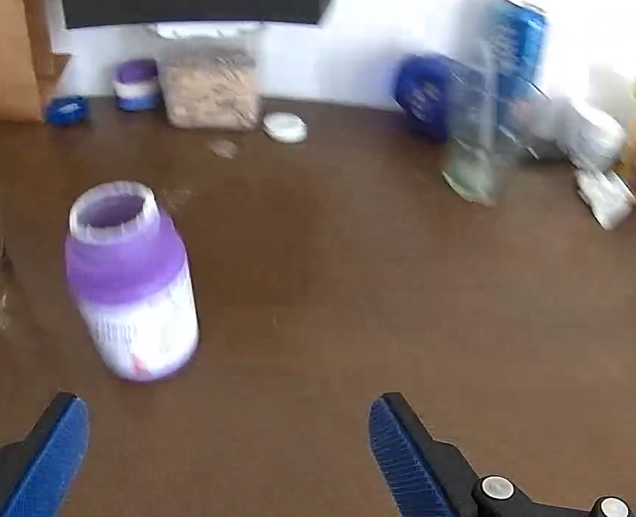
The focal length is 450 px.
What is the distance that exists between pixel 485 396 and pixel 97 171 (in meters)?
0.372

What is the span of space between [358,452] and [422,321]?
101 mm

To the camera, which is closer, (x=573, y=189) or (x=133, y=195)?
(x=133, y=195)

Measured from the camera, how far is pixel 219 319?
0.893 feet

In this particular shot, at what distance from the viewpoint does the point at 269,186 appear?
1.242 ft

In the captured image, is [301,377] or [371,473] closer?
[371,473]

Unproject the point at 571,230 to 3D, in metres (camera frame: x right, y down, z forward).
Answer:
(0.239, -0.027, 0.376)

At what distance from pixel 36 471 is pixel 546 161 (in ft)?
1.748

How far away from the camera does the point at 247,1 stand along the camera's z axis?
331 mm

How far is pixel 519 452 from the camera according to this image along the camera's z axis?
8.74 inches

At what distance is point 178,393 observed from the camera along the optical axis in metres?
0.232

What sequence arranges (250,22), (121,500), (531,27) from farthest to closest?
(531,27) > (250,22) > (121,500)

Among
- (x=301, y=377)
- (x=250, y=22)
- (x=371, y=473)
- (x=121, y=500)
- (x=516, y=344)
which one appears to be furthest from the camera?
(x=250, y=22)

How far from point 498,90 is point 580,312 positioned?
202mm

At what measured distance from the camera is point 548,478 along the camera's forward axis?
21.0 centimetres

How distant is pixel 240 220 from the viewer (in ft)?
1.121

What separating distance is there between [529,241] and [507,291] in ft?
0.233

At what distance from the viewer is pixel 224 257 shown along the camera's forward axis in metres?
0.312

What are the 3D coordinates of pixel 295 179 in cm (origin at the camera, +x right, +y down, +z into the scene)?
(-1.8, -6.8, 38.9)

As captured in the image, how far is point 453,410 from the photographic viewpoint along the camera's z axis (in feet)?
0.787

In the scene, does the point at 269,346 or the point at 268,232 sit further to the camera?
the point at 268,232

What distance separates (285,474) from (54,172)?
0.353 metres

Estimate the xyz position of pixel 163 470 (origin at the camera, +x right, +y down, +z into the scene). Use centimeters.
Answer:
(-7.4, 10.6, 19.9)
